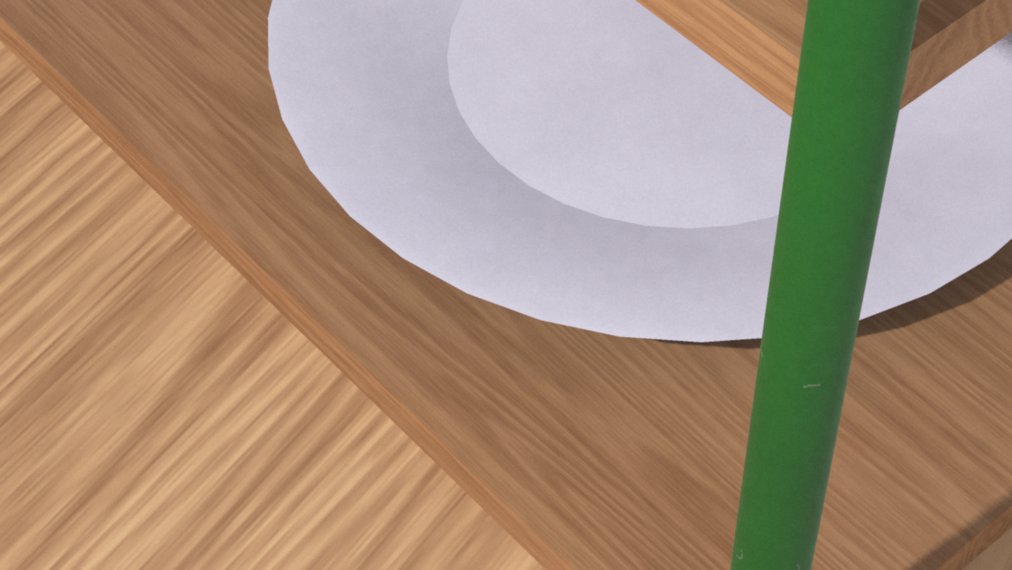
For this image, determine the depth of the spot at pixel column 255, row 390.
453mm, roughly.

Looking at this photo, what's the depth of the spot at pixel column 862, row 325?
Its depth is about 449mm.

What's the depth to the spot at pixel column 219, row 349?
Approximately 460mm.

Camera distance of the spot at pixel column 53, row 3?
515mm, roughly.

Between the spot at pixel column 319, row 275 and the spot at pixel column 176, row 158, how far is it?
Roughly 49mm in a straight line.

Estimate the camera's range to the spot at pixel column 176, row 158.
Roughly 481mm from the viewpoint.

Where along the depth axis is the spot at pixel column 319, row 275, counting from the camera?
Approximately 459mm.

